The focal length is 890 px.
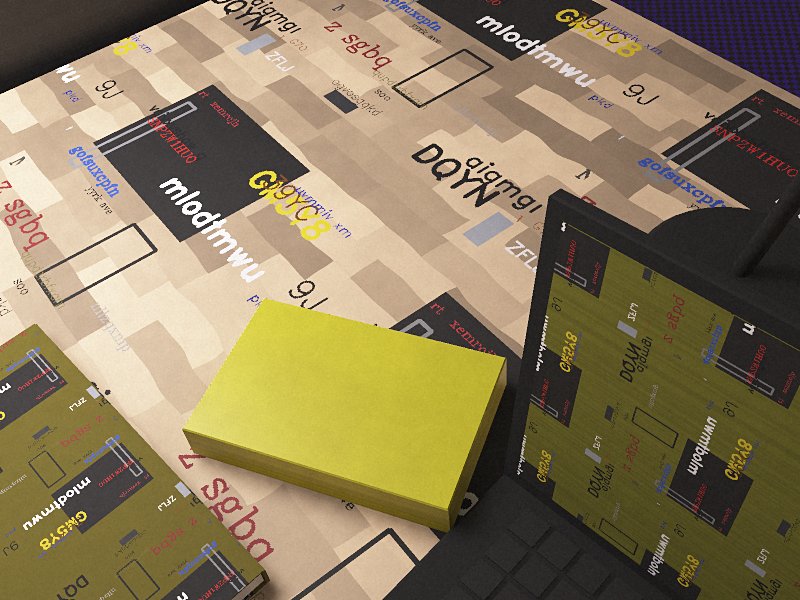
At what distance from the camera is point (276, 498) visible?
51.0cm

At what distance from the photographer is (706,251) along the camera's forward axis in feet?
1.903

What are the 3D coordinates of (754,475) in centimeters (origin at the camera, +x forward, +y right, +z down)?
(36.0, 14.3, 7.1)

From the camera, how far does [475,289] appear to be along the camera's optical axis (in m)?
0.600

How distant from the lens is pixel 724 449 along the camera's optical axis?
365mm

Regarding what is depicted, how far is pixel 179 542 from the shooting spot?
482 millimetres

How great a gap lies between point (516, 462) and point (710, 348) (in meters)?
0.162

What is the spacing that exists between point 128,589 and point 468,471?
0.190 meters

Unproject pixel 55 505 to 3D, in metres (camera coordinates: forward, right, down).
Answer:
(0.503, -0.194, 0.116)

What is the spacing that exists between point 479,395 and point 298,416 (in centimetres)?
10.4

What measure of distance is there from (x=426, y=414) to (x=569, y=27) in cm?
44.0

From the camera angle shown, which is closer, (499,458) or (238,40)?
(499,458)

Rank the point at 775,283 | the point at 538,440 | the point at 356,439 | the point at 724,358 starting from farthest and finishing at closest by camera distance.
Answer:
the point at 775,283 → the point at 356,439 → the point at 538,440 → the point at 724,358

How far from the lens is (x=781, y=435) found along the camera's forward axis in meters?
0.340

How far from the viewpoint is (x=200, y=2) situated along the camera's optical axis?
895 mm

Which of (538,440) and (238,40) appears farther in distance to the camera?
(238,40)

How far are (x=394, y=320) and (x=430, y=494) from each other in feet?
0.485

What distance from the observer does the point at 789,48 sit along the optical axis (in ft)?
7.249

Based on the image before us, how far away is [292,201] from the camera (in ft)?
2.211

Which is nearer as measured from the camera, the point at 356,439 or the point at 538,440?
the point at 538,440

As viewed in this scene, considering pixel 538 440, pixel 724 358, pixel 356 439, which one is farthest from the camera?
pixel 356 439

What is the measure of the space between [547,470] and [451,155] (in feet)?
1.008

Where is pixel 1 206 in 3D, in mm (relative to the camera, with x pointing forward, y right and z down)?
(700, -312, -73)
